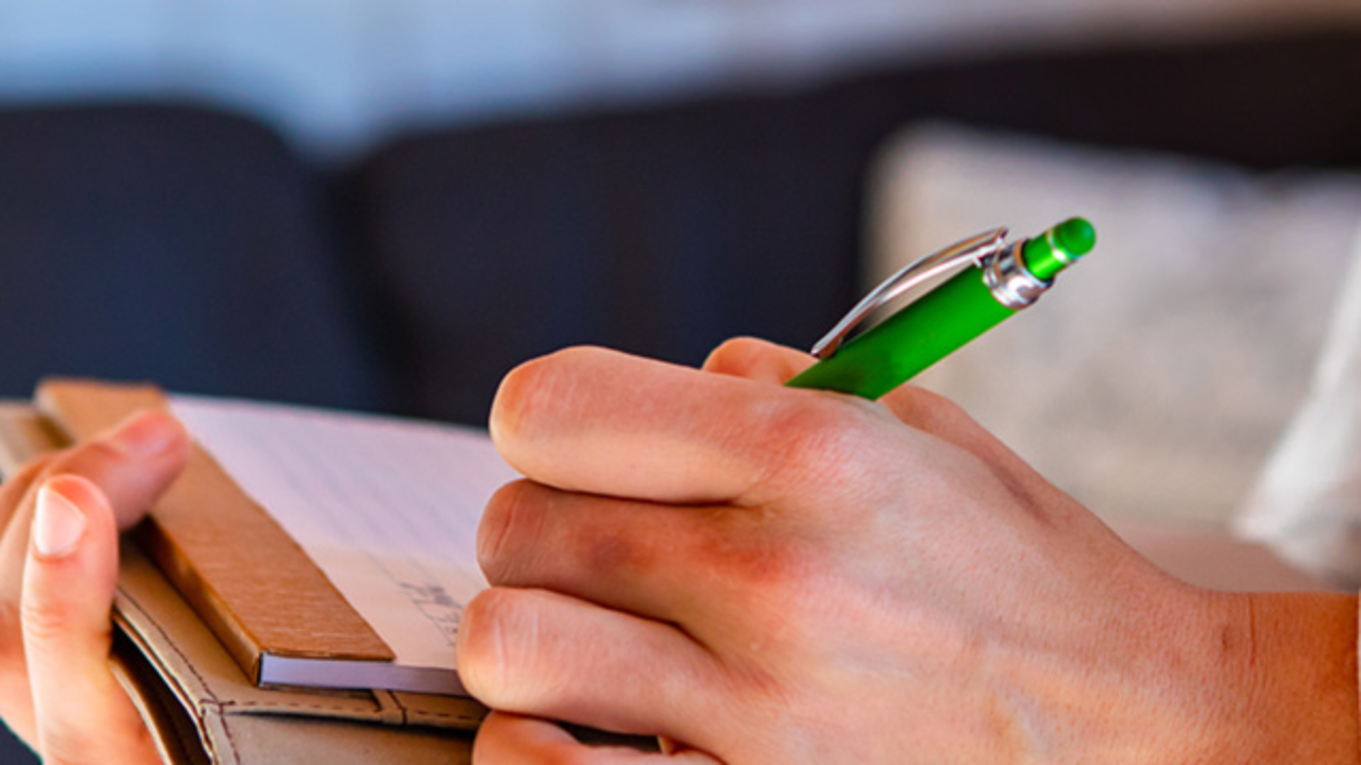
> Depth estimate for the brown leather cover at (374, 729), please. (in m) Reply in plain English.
The brown leather cover at (374, 729) is at a depth of 0.414 meters.
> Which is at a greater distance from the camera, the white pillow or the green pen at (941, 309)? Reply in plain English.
When the white pillow and the green pen at (941, 309) are compared by camera distance, the farther is the white pillow.
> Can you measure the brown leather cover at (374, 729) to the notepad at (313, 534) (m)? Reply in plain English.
The real-world distance between the brown leather cover at (374, 729) and the notepad at (313, 534) is approximately 0.092 meters.
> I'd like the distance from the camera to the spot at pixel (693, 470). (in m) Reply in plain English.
Measured from the camera, the spot at pixel (693, 470) is 0.400 meters away.
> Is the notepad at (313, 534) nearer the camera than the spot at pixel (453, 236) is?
yes
